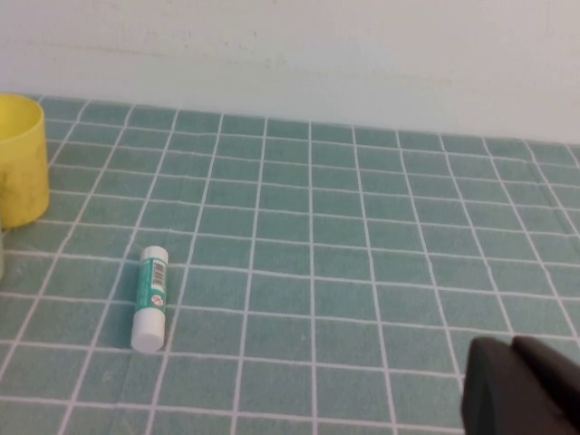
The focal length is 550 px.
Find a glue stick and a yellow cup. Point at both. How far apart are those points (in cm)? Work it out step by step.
Glue stick: pixel (150, 296), depth ≈ 37.2 cm
Yellow cup: pixel (20, 159), depth ≈ 39.9 cm
Offset across the image ≈ 13.9 cm
Depth offset = 39.9 - 37.2 = 2.7 cm
Straight-line distance = √(offset across the image² + depth offset²) = √(13.9² + 2.7²) = 14.2 cm
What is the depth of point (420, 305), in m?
0.421
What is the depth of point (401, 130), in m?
0.625
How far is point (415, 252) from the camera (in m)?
0.467
